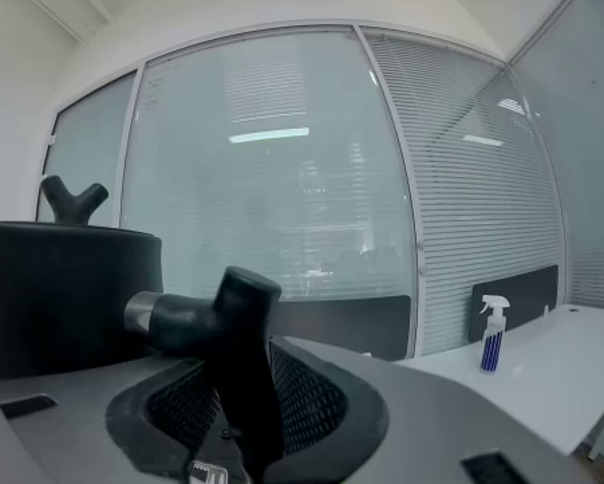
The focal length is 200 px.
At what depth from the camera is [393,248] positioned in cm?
75.3

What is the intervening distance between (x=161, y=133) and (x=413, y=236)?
1172 millimetres

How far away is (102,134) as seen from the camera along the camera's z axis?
0.716 meters

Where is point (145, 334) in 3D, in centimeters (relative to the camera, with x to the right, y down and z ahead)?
(-7.4, 4.7, 7.5)

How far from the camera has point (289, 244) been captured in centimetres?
73.2

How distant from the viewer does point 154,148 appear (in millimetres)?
721

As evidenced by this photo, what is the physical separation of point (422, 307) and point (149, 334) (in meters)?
0.874

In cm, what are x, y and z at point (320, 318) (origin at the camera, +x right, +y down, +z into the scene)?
(7.0, 26.0, 68.3)

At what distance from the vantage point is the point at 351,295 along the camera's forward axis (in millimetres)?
733

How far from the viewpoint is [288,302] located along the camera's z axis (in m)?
0.680

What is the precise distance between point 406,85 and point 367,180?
582 mm

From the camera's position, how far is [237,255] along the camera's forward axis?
2.351 feet

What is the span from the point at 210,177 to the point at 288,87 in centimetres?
53.6

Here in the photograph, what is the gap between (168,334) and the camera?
0.076m

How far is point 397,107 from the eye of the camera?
0.797 meters

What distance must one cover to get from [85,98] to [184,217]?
4.558 feet

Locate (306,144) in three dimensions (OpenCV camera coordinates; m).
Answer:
(0.027, -0.382, 0.761)

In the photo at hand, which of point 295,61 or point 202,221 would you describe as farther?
point 295,61

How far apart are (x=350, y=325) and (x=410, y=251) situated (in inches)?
13.79

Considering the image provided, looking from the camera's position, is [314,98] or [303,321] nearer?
[303,321]
